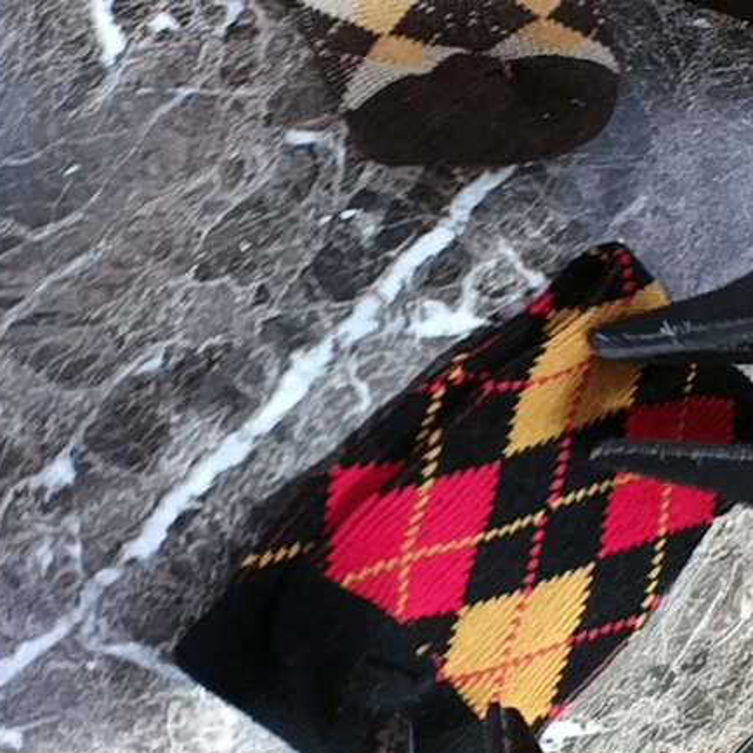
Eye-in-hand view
[request] Is moving the gripper left a move toward the marble at pixel (162, 290)? True or false?
[reply] True.
[request] In the wrist camera image, does the sock at pixel (443, 82) need to be moved right or left to be at the marble at pixel (162, 290)?
[reply] left
[request] Is the sock at pixel (443, 82) down or up from the marble at pixel (162, 290) as it appears in the image?
[reply] up
[request] Determine whether a 10 cm forward translation of the gripper leaves the fingertips short of the point level with the sock at pixel (443, 82). True or false?
[reply] False.
